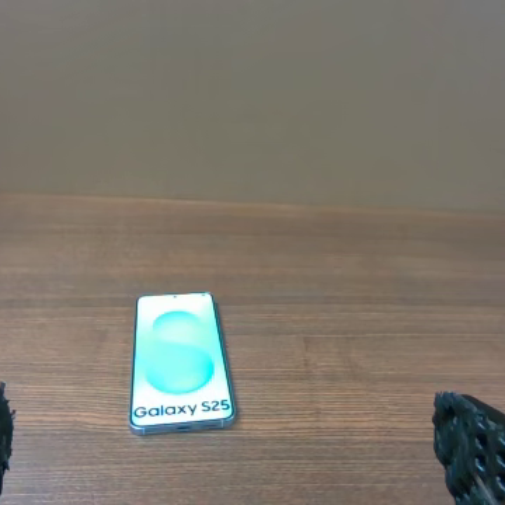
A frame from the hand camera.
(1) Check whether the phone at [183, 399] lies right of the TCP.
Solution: no
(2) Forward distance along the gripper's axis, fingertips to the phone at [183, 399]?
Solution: about 16 cm
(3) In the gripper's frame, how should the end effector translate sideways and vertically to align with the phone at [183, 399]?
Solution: 3 cm to the left, 15 cm down
